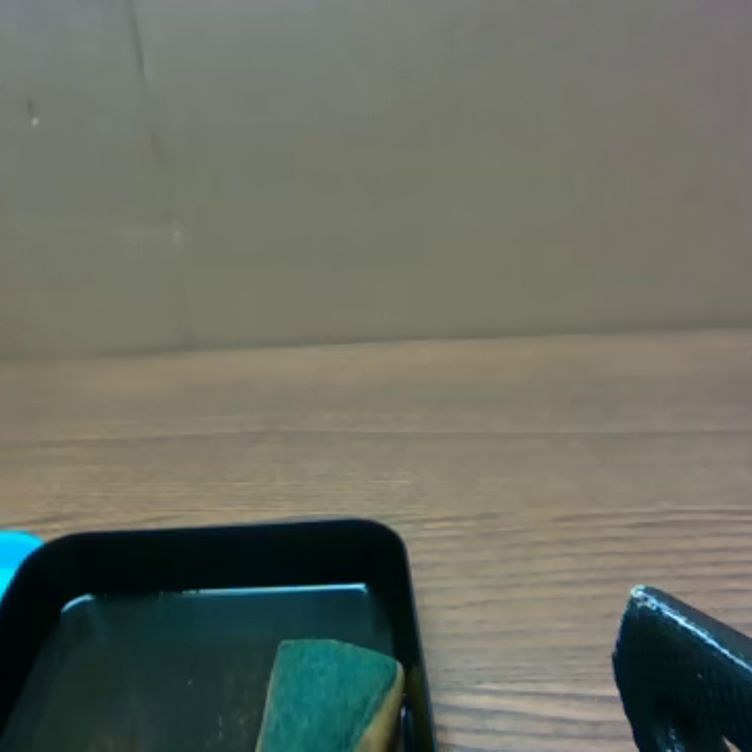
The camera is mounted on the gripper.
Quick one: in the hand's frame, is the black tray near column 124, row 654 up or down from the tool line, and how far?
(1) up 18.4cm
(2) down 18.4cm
2
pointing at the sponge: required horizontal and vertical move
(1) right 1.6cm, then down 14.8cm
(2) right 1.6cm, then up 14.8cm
1
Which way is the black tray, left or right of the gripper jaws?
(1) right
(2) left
2
